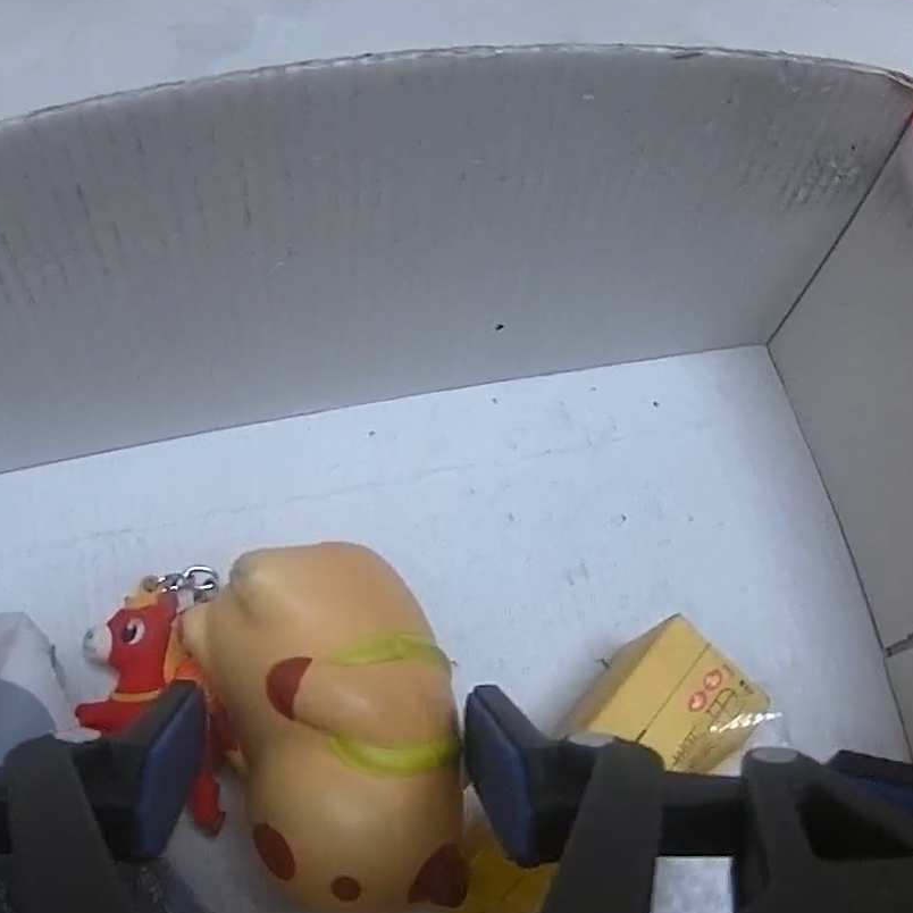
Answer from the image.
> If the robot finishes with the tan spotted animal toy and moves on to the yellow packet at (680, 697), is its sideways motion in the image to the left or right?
Right.
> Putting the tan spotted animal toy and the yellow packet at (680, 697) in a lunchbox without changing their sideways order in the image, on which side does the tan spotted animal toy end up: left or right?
Left.
